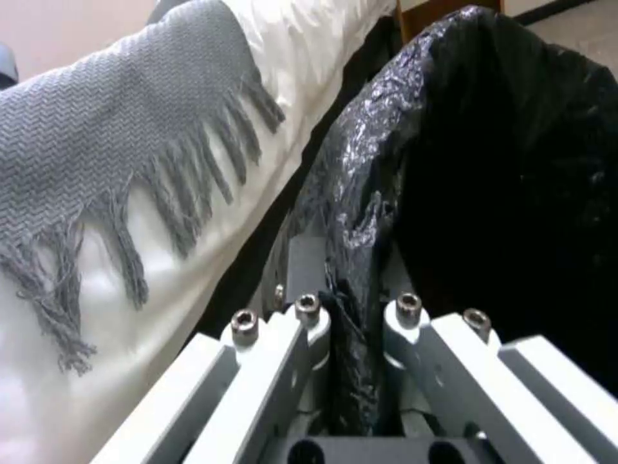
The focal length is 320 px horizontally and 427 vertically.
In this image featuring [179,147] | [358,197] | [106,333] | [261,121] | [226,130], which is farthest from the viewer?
[261,121]

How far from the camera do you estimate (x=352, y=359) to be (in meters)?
0.09

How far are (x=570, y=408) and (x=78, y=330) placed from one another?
0.33 metres

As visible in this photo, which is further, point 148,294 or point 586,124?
point 148,294

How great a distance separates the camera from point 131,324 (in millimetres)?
318

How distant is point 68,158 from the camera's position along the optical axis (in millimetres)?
306

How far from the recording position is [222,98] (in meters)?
0.48

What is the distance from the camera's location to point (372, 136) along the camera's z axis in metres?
0.11

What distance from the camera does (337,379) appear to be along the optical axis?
0.10m

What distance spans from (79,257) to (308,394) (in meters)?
0.29

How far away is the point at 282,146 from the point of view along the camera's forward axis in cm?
60.5

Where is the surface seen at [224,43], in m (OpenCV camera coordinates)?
(-0.137, -0.229, 0.509)

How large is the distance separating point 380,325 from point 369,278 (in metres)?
0.01

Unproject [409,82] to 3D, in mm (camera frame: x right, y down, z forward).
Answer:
(37, -41, 115)

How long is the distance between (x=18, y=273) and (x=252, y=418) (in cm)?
29.5

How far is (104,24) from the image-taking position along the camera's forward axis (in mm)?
1766

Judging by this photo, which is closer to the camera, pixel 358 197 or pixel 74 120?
pixel 358 197

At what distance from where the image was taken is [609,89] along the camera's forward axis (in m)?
0.14

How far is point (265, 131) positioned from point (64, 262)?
0.35m

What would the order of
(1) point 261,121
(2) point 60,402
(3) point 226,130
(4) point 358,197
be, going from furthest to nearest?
(1) point 261,121 > (3) point 226,130 > (2) point 60,402 > (4) point 358,197

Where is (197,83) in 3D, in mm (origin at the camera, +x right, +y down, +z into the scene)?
(-158, -158, 446)

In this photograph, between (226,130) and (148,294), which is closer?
(148,294)

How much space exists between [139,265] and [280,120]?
1.148ft
